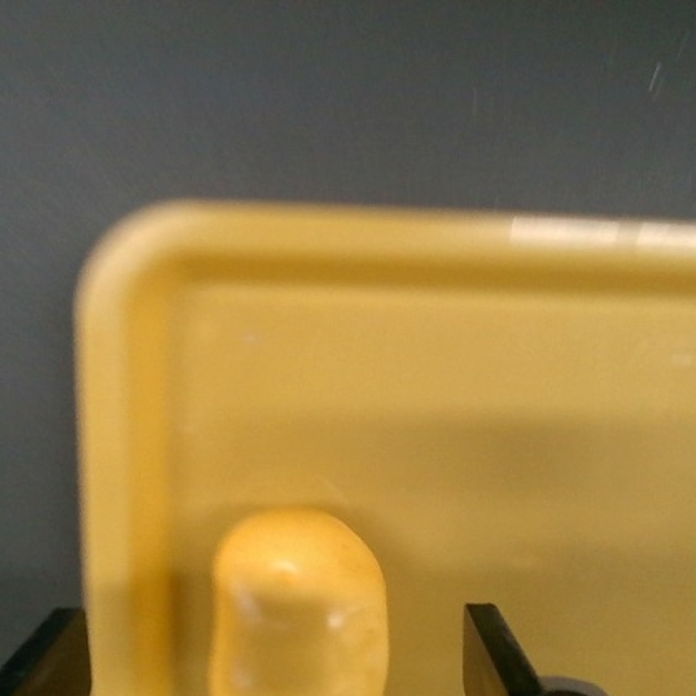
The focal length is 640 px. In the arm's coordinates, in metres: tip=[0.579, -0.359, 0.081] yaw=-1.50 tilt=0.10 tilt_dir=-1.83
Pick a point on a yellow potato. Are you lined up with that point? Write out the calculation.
Yellow potato: pixel (295, 655)
Spot straight below the gripper: (272, 578)
Offset right in the picture ≈ 0.006 m
Offset up in the picture ≈ -0.026 m
Picture right, in the arm's axes = (cos(yaw), sin(yaw)) = (cos(-1.50), sin(-1.50)) = (0.071, -0.997)
Picture up, in the arm's axes = (-sin(yaw), cos(yaw)) = (0.997, 0.071)
Move = offset right × picture right + offset up × picture up = 0.006 × (0.071, -0.997) + (-0.026) × (0.997, 0.071) = (-0.025, -0.008) m
New position = tip + move = (0.579, -0.359) + (-0.025, -0.008) = (0.554, -0.367) m
Distance to move = √((-0.025)² + (-0.008)²) = 0.026 m
Lined up (within 0.02 m)? 0.026 ≥ 0.02, so no
